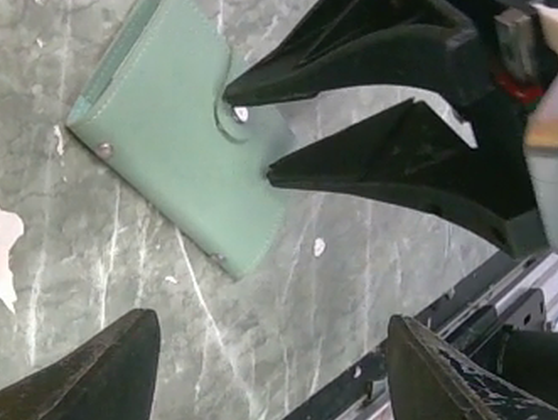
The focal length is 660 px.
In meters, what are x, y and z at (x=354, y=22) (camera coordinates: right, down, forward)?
(0.028, -0.070, 0.252)

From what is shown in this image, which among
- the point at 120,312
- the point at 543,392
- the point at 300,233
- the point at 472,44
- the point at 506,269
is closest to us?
the point at 472,44

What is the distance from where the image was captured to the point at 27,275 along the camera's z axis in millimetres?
229

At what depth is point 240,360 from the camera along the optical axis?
305 mm

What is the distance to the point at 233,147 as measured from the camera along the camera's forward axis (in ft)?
0.963

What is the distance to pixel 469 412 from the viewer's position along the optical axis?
0.310 ft

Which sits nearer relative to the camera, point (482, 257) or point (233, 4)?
point (233, 4)

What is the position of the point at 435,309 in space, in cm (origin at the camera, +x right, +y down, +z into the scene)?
(10.9, 6.9, 45.5)

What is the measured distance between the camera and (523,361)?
473 millimetres

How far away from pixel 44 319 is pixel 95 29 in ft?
0.368

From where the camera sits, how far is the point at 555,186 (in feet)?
0.517

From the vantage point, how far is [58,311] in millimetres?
237

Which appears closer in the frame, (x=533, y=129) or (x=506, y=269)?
(x=533, y=129)

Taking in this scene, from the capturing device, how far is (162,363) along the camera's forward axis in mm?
271

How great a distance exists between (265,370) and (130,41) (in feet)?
0.532

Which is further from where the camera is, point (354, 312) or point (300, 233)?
point (354, 312)

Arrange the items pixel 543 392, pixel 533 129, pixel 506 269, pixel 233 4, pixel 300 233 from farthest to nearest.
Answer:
pixel 506 269, pixel 543 392, pixel 300 233, pixel 233 4, pixel 533 129

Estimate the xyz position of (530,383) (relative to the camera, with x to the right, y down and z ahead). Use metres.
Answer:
(0.180, 0.124, 0.464)

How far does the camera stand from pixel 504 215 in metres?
0.222

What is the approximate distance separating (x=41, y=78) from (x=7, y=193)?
44mm

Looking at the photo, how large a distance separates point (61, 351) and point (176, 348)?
0.176 feet

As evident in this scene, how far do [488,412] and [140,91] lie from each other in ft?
0.640

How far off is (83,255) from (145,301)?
3.4cm
